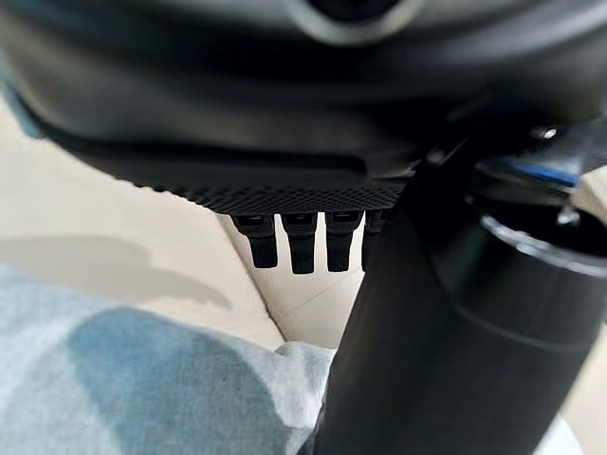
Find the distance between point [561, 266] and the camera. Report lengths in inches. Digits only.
2.0
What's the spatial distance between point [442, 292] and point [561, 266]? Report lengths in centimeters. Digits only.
2.0
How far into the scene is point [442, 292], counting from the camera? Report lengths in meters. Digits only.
0.057
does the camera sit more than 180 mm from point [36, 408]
No
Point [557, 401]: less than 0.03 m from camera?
No
